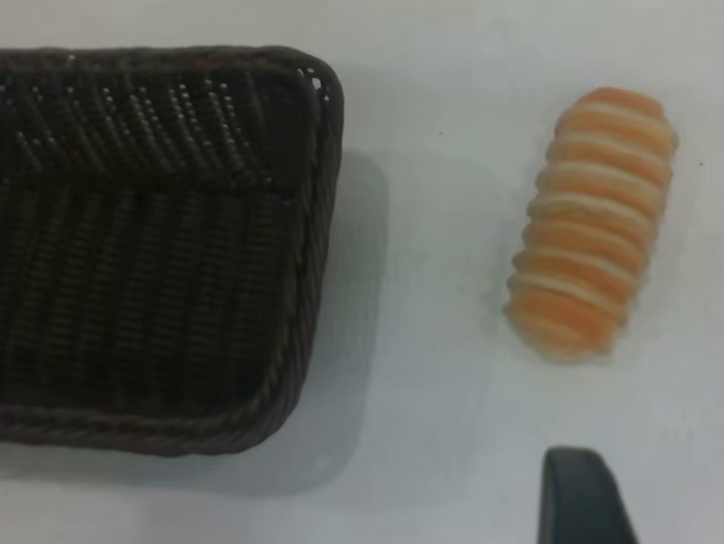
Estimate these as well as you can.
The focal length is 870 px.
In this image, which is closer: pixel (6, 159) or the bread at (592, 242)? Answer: the bread at (592, 242)
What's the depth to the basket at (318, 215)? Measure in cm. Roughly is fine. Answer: 38 cm, roughly.
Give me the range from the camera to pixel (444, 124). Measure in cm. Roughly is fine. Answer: That's 51 cm.
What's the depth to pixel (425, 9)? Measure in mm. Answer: 544 mm or so.
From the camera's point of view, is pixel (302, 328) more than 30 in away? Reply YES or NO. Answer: NO.
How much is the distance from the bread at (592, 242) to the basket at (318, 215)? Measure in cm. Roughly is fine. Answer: Estimated: 13 cm.
